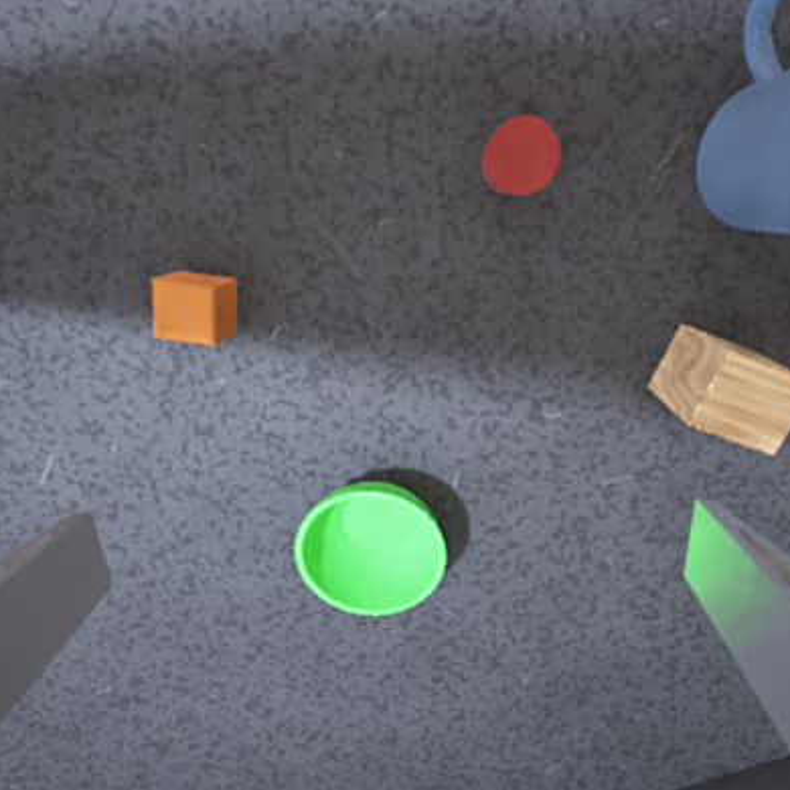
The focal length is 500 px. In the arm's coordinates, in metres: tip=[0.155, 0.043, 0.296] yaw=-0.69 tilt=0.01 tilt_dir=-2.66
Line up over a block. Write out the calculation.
Block: at (195, 308)
Going straight down, the gripper lands at: (432, 306)
Error right in the image ≈ -0.114 m
Error up in the image ≈ 0.007 m
Image right, in the arm's axes = (cos(yaw), sin(yaw)) = (cos(-0.69), sin(-0.69)) = (0.771, -0.637)
Image up, in the arm's axes = (-sin(yaw), cos(yaw)) = (0.637, 0.771)
Move = error right * image right + error up * image up = -0.114 * (0.771, -0.637) + 0.007 * (0.637, 0.771) = (-0.083, 0.078) m
New position = tip + move = (0.155, 0.043) + (-0.083, 0.078) = (0.072, 0.121) m
Length of the move = sqrt((-0.083)^2 + 0.078^2) = 0.114 m
Lined up already (within 0.02 m)? 0.114 >= 0.02, so no
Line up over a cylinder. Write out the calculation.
Cylinder: at (521, 156)
Going straight down, the gripper lands at: (432, 306)
Error right in the image ≈ 0.041 m
Error up in the image ≈ 0.071 m
Image right, in the arm's axes = (cos(yaw), sin(yaw)) = (cos(-0.69), sin(-0.69)) = (0.771, -0.637)
Image up, in the arm's axes = (-sin(yaw), cos(yaw)) = (0.637, 0.771)
Move = error right * image right + error up * image up = 0.041 * (0.771, -0.637) + 0.071 * (0.637, 0.771) = (0.077, 0.029) m
New position = tip + move = (0.155, 0.043) + (0.077, 0.029) = (0.232, 0.072) m
Length of the move = sqrt(0.077^2 + 0.029^2) = 0.082 m
Lined up already (within 0.02 m)? 0.082 >= 0.02, so no
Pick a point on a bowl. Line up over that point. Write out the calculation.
Bowl: at (371, 549)
Going straight down, the gripper lands at: (432, 306)
Error right in the image ≈ -0.044 m
Error up in the image ≈ -0.158 m
Image right, in the arm's axes = (cos(yaw), sin(yaw)) = (cos(-0.69), sin(-0.69)) = (0.771, -0.637)
Image up, in the arm's axes = (-sin(yaw), cos(yaw)) = (0.637, 0.771)
Move = error right * image right + error up * image up = -0.044 * (0.771, -0.637) + (-0.158) * (0.637, 0.771) = (-0.135, -0.094) m
New position = tip + move = (0.155, 0.043) + (-0.135, -0.094) = (0.020, -0.051) m
Length of the move = sqrt((-0.135)^2 + (-0.094)^2) = 0.165 m
Lined up already (within 0.02 m)? 0.165 >= 0.02, so no
